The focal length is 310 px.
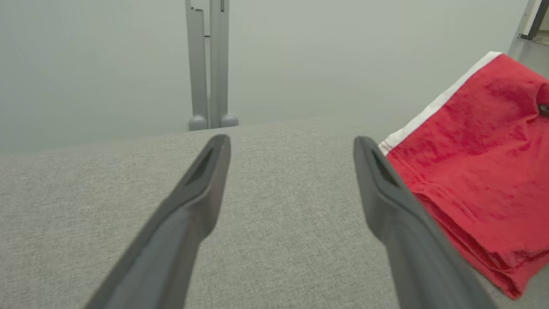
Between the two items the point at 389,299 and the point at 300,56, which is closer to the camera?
the point at 389,299

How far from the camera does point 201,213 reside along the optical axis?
8.0cm

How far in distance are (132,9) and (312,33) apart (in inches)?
14.64

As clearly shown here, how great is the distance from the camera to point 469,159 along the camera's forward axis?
28.4 cm

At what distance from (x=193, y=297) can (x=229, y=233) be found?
0.179 feet

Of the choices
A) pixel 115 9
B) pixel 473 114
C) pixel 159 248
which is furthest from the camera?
pixel 115 9

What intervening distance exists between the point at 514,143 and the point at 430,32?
645 mm

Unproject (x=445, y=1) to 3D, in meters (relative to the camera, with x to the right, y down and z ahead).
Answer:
(0.450, -0.401, 0.757)

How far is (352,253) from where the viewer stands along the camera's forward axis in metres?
0.236

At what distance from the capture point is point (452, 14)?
30.95 inches

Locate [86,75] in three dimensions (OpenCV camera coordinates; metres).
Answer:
(-0.355, -0.148, 0.570)

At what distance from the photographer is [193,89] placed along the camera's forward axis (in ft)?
2.163

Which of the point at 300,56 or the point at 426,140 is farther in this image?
the point at 300,56

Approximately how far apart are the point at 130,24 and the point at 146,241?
0.595m

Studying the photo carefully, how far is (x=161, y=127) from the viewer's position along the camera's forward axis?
26.76 inches

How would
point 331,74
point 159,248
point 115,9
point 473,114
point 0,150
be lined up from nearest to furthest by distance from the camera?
point 159,248, point 473,114, point 115,9, point 0,150, point 331,74

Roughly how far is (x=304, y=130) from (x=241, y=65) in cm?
31.5

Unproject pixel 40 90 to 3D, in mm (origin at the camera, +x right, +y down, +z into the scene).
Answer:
(-432, -118, 555)

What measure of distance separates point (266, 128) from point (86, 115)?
41.3 centimetres

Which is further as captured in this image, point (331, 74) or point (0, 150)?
point (331, 74)

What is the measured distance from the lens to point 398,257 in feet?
0.252

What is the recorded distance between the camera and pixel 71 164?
1.023ft

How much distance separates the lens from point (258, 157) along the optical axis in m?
0.339
